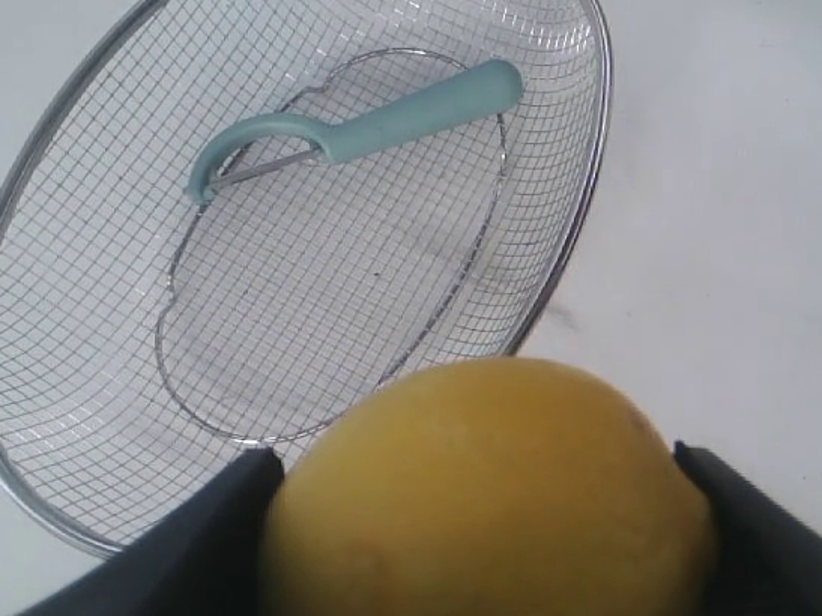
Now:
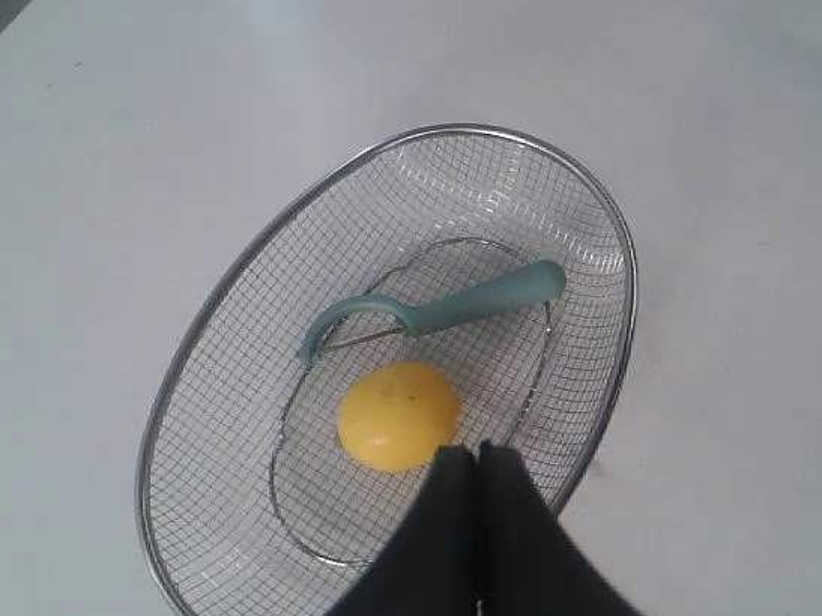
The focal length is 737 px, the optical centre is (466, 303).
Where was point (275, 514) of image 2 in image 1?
[164, 386]
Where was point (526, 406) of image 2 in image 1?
[476, 245]
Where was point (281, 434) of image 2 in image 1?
[169, 291]
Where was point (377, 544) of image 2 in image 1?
[294, 416]
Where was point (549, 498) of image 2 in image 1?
[502, 338]
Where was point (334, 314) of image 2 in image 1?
[229, 139]
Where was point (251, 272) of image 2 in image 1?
[110, 77]
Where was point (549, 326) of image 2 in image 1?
[504, 151]
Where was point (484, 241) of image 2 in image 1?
[420, 51]
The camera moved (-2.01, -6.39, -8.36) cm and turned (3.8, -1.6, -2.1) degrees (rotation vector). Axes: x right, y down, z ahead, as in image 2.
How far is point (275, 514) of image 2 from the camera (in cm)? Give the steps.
Match in image 1: (164, 386)
Lens distortion: small
Corrected for the turn = (164, 386) rotated by (-3.8, 1.6, 2.1) degrees = (181, 424)
Disparity in x = 181 - 275 = -94 px
Pixels from centre = 181 - 466 = -285 px
Depth = (focal length * move right - pixels from centre * move ahead) / disparity = (737 * (-2.01) - (-285) * (-8.36)) / (-94) = (-1481.37 - 2382.6) / (-94) = -3863.97 / (-94) = 41.1 cm
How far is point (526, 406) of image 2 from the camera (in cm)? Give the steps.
Match in image 1: (476, 245)
Lens distortion: small
Corrected for the turn = (476, 245) rotated by (-3.8, 1.6, 2.1) degrees = (498, 295)
Disparity in y = 295 - 406 = -111 px
Pixels from centre = 295 - 303 = -8 px
Depth = (focal length * move down - pixels from centre * move ahead) / disparity = (737 * (-6.39) - (-8) * (-8.36)) / (-111) = (-4709.43 - 66.88) / (-111) = -4776.31 / (-111) = 43.0 cm
